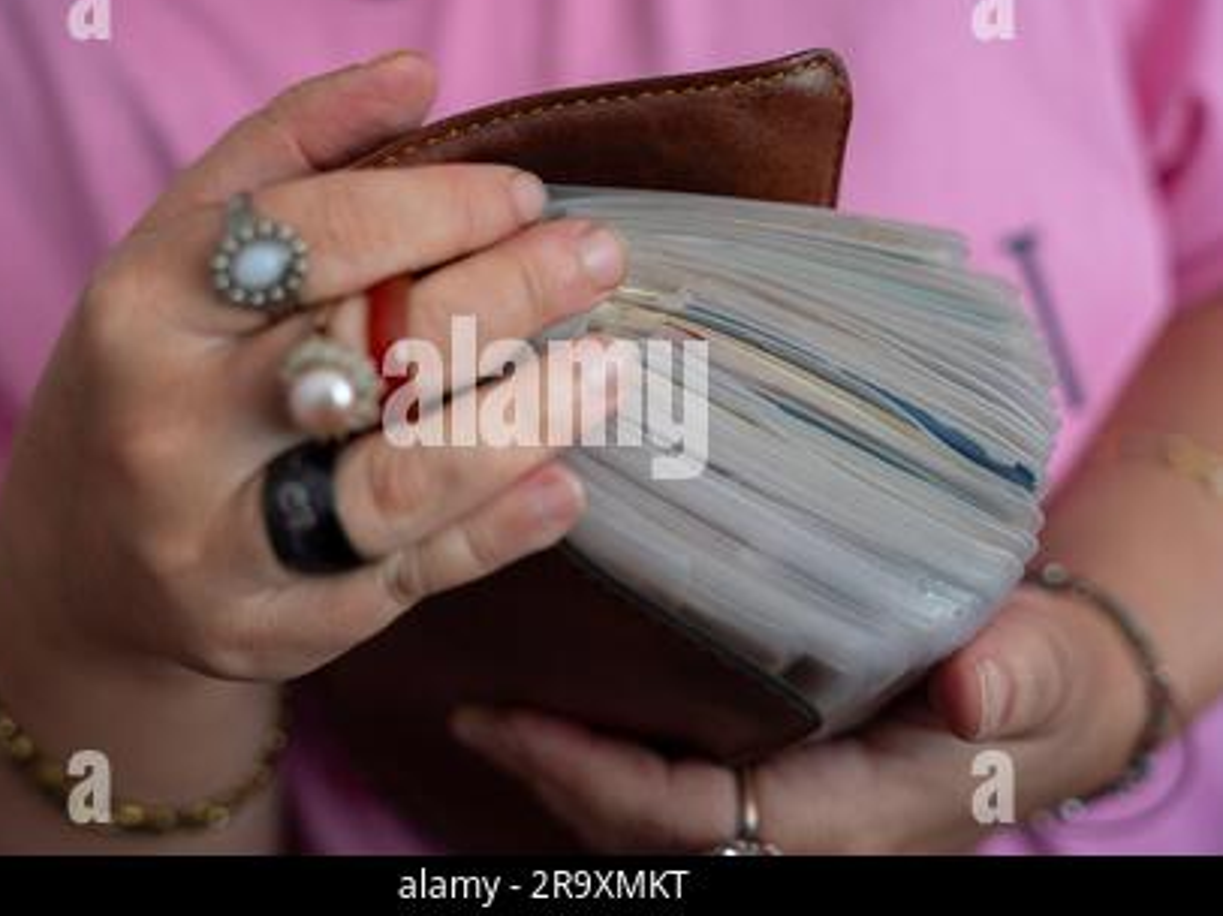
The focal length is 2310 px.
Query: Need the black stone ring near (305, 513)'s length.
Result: 22 mm
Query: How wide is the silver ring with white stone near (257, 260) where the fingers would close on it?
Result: 21 mm
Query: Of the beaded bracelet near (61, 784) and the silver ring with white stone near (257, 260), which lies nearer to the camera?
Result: the silver ring with white stone
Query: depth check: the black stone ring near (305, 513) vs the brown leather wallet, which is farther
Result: the brown leather wallet
